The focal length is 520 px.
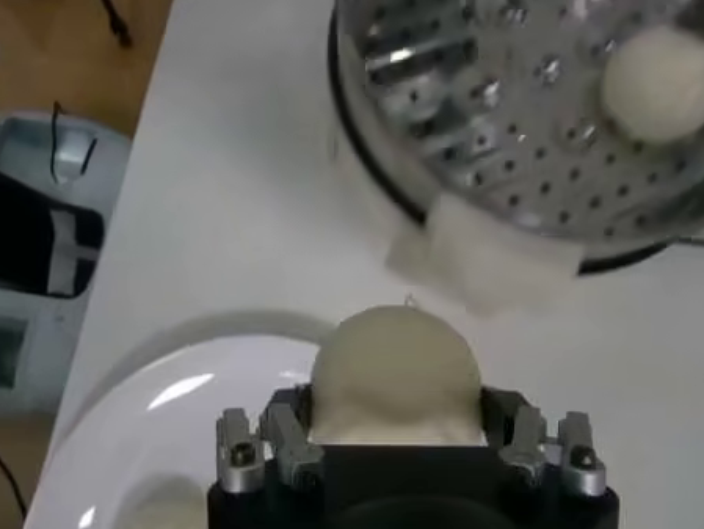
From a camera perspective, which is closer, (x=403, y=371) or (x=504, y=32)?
(x=403, y=371)

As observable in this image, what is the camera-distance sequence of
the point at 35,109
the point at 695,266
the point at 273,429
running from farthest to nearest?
the point at 35,109, the point at 695,266, the point at 273,429

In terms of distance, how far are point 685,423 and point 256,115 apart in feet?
1.594

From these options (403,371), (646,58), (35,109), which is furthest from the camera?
(35,109)

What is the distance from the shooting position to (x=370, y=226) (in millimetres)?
480

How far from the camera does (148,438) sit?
15.82 inches

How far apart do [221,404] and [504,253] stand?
0.260 meters

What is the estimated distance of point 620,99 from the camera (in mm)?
343

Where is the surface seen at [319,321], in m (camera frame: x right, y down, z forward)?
(-0.028, 0.049, 0.452)

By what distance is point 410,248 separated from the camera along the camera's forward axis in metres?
0.338

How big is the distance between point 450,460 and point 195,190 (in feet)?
1.268

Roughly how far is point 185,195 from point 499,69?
0.940ft

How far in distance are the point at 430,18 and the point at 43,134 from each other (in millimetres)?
986

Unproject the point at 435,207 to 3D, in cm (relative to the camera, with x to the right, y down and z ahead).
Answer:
(4.5, -3.0, 27.9)

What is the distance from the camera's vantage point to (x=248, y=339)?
0.415 meters

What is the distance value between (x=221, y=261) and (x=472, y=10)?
0.282 m

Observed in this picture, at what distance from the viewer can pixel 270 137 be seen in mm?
497

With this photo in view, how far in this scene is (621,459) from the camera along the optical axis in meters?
0.437

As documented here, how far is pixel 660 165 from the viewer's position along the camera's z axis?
0.351m

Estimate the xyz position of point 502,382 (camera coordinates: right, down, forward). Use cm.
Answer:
(13.2, 10.3, 44.9)

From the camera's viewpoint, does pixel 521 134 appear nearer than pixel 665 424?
Yes

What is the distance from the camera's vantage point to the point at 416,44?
359 millimetres

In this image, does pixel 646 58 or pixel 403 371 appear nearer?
pixel 403 371
